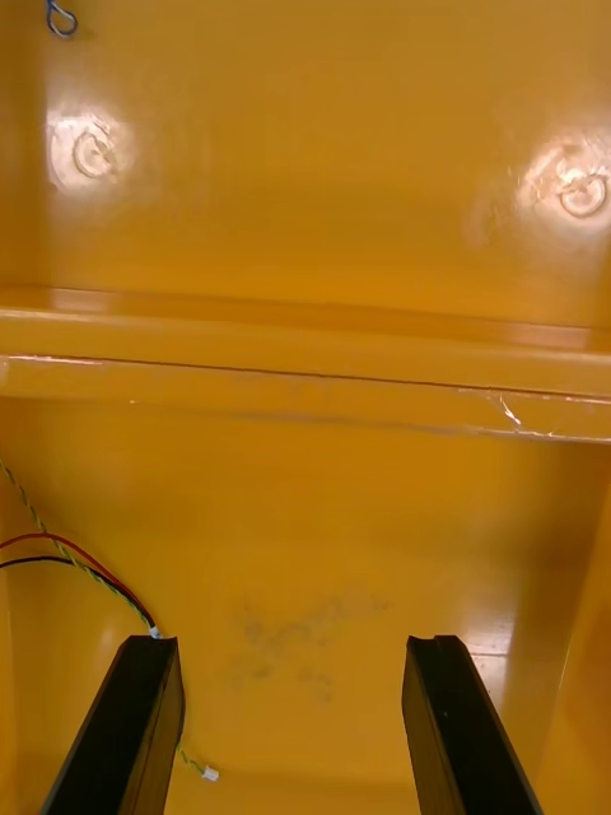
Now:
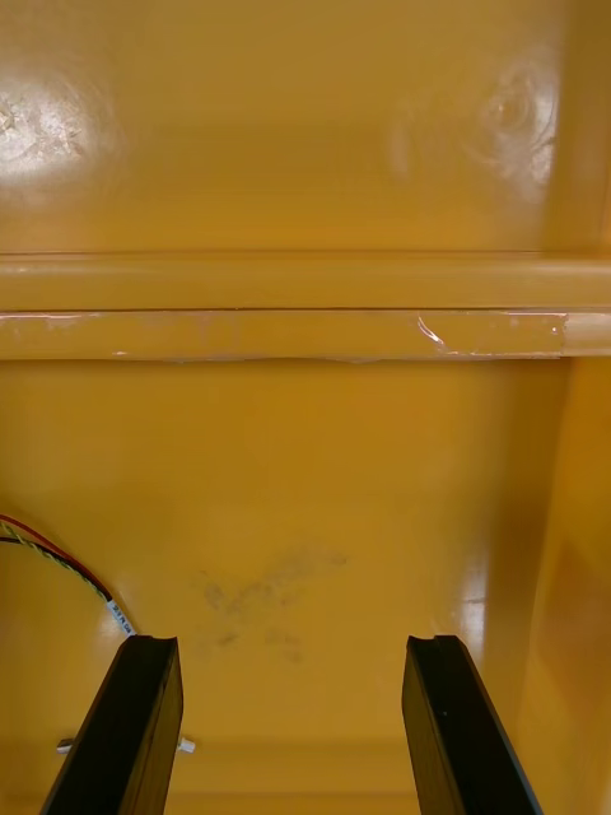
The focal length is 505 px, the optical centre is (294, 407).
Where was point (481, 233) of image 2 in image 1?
[546, 307]
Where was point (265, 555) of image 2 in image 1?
[306, 595]
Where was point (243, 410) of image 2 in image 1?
[300, 456]
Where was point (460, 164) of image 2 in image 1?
[531, 242]
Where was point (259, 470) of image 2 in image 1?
[309, 514]
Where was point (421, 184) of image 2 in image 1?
[493, 257]
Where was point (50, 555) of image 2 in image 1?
[101, 579]
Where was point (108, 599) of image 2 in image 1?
[151, 625]
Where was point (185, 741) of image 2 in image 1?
[208, 769]
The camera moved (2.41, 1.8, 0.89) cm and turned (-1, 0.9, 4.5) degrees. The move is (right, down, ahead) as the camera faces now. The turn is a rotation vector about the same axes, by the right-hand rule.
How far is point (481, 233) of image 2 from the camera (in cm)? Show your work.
Same point in image 1: (546, 307)
Lens distortion: small
Without the rotation = (546, 307) rotated by (1, -0.9, -4.5) degrees = (528, 279)
Shift in x = 528 - 481 = 47 px
Pixels from centre = 528 - 294 = 234 px
Depth = (focal length * move right - pixels from centre * move ahead) / shift = (505 * 2.41 - 234 * 0.89) / 47 = (1217.05 - 208.26) / 47 = 1008.79 / 47 = 21.5 cm
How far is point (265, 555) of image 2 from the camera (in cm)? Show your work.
Same point in image 1: (306, 595)
Lens distortion: small
Without the rotation = (306, 595) rotated by (1, -0.9, -4.5) degrees = (312, 584)
Shift in x = 312 - 265 = 47 px
Pixels from centre = 312 - 294 = 18 px
Depth = (focal length * move right - pixels from centre * move ahead) / shift = (505 * 2.41 - 18 * 0.89) / 47 = (1217.05 - 16.02) / 47 = 1201.03 / 47 = 25.6 cm
